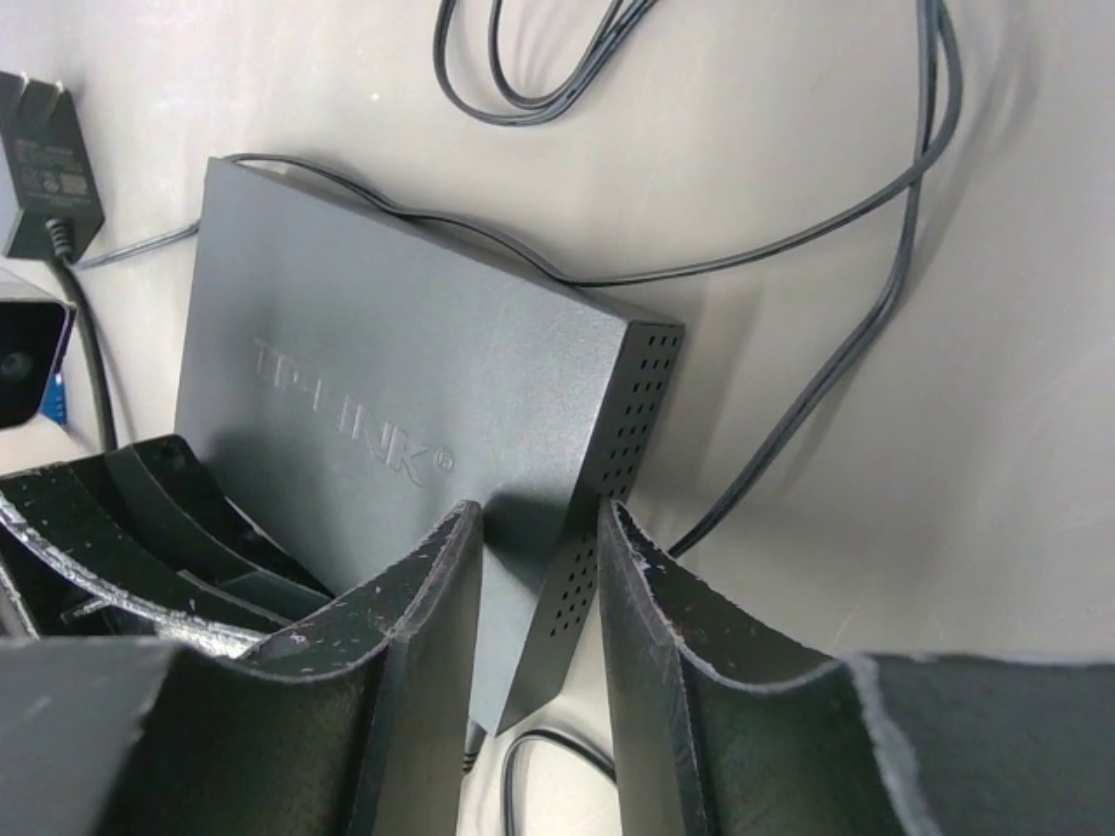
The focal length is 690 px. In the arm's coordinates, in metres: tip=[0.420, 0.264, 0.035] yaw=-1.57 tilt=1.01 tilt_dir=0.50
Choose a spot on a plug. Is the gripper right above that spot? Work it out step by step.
Plug: at (53, 209)
Where the gripper would land: (540, 516)
Error right in the picture ≈ -0.266 m
Error up in the picture ≈ 0.106 m
Picture right, in the arm's axes = (cos(yaw), sin(yaw)) = (cos(-1.57), sin(-1.57)) = (0.001, -1.000)
Picture up, in the arm's axes = (-sin(yaw), cos(yaw)) = (1.000, 0.001)
Move = error right · picture right + error up · picture up = -0.266 · (0.001, -1.000) + 0.106 · (1.000, 0.001) = (0.106, 0.266) m
Goal = tip + move = (0.420, 0.264) + (0.106, 0.266) = (0.526, 0.530) m
Length of the move = √(0.106² + 0.266²) = 0.286 m
Lined up (within 0.02 m)? 0.286 ≥ 0.02, so no
